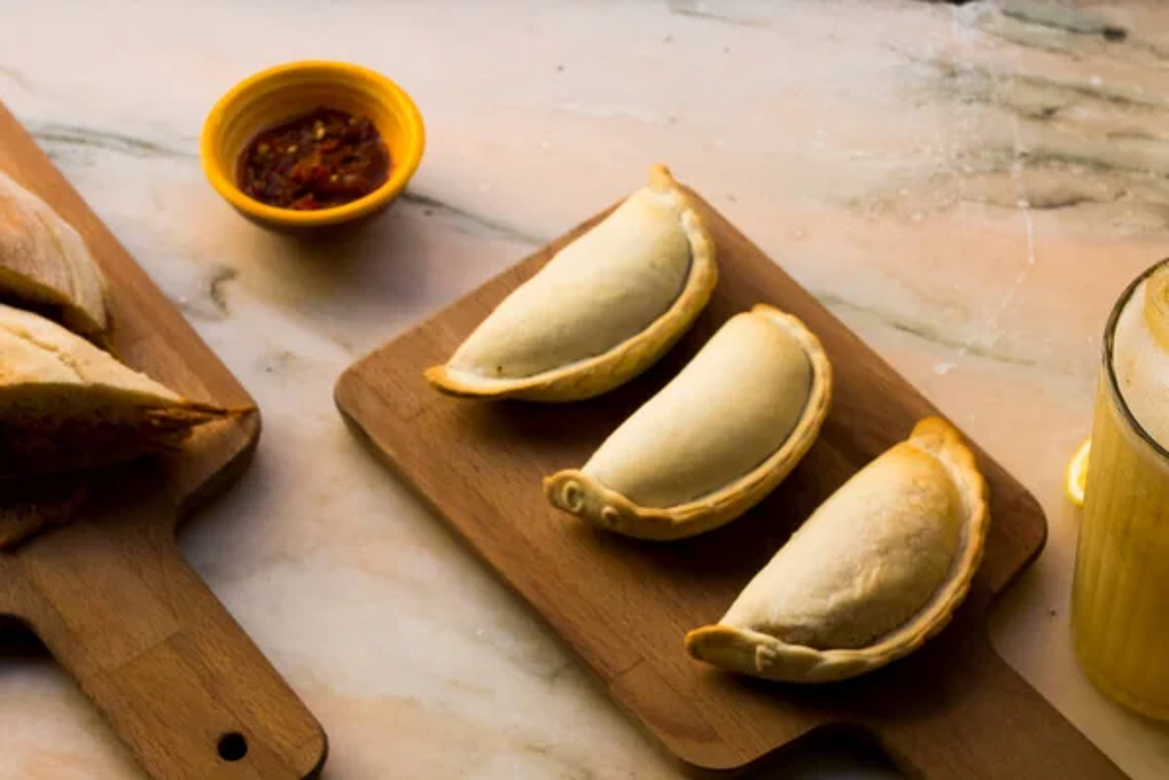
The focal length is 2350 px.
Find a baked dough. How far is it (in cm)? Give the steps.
Pixel: (862, 570)
Edge pixels: (737, 671), (979, 472)
Apparent size = sqrt((979 - 737)^2 + (671 - 472)^2) = 313 px
Actual size: about 11.0 cm
Depth = focal length * actual size / apparent size = 2350 * 11.0 / 313 = 82.6 cm
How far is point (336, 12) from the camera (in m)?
1.051
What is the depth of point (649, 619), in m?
0.847
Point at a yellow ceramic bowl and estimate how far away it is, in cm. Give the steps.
Pixel: (301, 100)
Edge pixels: (199, 143), (421, 125)
Apparent size = sqrt((421 - 199)^2 + (143 - 125)^2) = 223 px
Actual size: about 9.2 cm
Depth = focal length * actual size / apparent size = 2350 * 9.2 / 223 = 97.0 cm
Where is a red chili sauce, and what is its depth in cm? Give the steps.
Pixel: (314, 162)
Edge pixels: (238, 174), (386, 151)
Apparent size = sqrt((386 - 238)^2 + (174 - 151)^2) = 150 px
Actual size: about 6.1 cm
Depth = focal length * actual size / apparent size = 2350 * 6.1 / 150 = 95.6 cm
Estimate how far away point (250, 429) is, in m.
0.896
